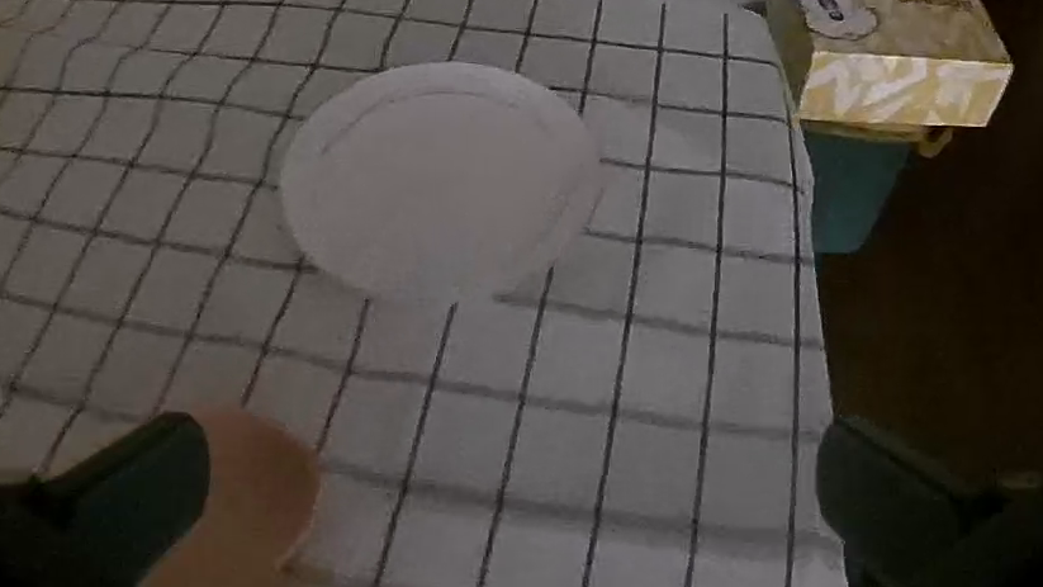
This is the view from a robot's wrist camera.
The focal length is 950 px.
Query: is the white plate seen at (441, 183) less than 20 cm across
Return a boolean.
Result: True
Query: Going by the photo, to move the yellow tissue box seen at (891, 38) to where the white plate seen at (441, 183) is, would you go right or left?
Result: Left.
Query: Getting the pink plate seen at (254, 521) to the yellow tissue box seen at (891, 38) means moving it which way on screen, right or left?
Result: Right.
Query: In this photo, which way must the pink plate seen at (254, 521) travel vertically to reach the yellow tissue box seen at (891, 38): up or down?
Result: Up.
